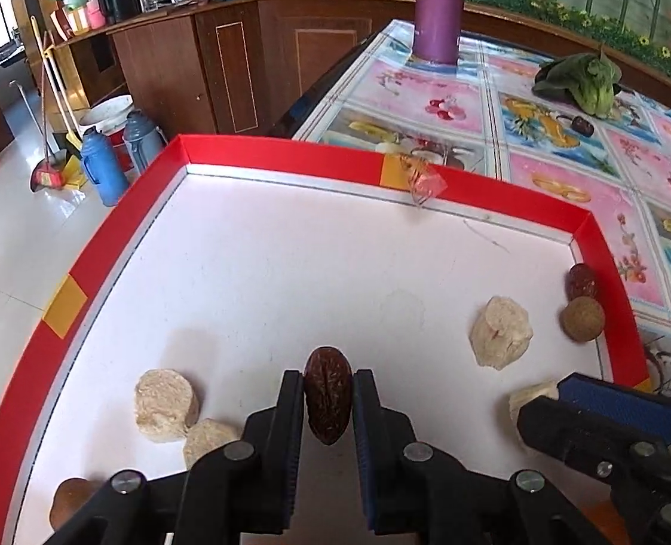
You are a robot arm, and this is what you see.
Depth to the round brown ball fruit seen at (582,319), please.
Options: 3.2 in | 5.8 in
5.8 in
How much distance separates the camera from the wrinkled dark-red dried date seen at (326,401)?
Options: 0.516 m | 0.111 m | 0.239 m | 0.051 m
0.111 m
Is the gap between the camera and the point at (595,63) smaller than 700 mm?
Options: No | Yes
Yes
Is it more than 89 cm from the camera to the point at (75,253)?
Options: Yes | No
Yes
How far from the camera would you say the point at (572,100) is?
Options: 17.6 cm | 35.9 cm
35.9 cm
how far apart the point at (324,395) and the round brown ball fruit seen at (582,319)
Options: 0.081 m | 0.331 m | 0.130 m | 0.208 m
0.130 m
